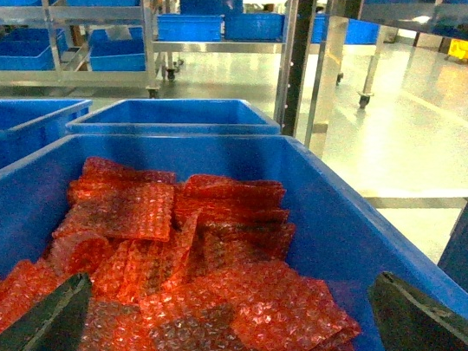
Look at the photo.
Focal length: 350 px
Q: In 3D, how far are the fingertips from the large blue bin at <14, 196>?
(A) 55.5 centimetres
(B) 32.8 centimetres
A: (B) 32.8 centimetres
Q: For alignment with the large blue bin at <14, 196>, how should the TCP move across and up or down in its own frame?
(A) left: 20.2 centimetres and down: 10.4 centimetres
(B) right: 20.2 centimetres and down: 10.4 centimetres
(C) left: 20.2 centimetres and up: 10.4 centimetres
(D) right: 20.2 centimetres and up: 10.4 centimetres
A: (A) left: 20.2 centimetres and down: 10.4 centimetres
